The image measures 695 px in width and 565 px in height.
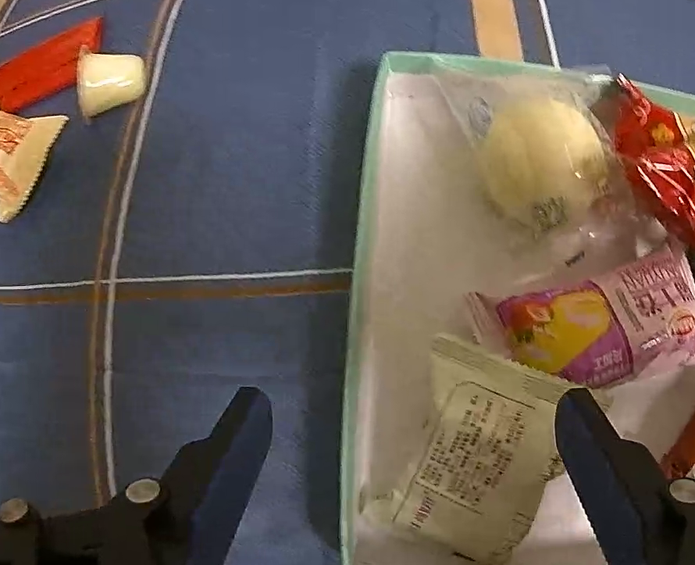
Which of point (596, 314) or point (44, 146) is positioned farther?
point (44, 146)

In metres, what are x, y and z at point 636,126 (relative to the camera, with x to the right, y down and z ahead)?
(0.132, -0.073, 0.185)

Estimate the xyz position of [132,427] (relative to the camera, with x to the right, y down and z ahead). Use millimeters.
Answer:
(-99, 65, 196)

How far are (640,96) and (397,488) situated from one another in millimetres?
204

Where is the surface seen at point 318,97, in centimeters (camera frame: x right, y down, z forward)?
(-1.6, -9.5, 23.6)

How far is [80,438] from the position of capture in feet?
0.64

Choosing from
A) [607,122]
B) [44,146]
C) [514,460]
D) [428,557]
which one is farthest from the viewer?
[44,146]

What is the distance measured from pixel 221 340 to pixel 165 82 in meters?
0.15

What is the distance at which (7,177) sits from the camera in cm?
20.6

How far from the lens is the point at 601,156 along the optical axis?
173 mm

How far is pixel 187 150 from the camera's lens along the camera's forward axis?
0.766ft

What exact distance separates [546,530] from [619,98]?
0.20 meters

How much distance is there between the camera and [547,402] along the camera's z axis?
14.7 centimetres

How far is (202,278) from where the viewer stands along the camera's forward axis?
213mm

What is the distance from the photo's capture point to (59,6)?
0.29 metres

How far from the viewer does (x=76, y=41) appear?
0.847 feet

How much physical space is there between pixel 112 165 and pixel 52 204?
4.3 centimetres

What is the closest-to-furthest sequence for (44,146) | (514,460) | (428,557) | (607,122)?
(514,460) → (428,557) → (607,122) → (44,146)

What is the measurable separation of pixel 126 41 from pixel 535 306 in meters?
0.29

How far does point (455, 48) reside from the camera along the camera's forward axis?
0.24m

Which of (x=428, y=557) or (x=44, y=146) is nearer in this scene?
(x=428, y=557)

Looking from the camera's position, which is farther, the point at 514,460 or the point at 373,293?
the point at 373,293
